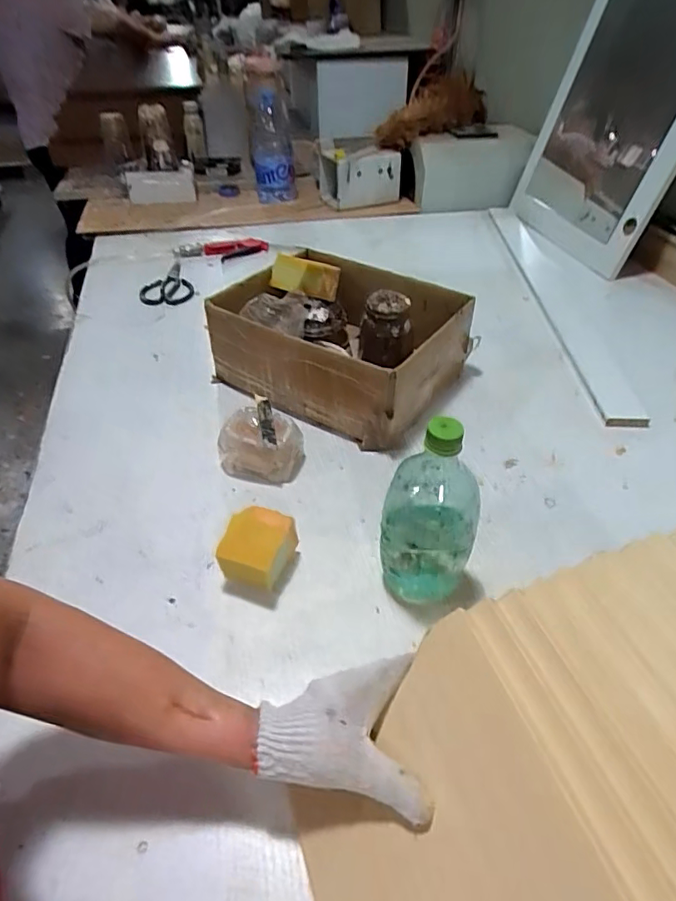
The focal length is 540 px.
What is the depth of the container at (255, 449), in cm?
67.6
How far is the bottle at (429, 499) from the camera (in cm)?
50.2
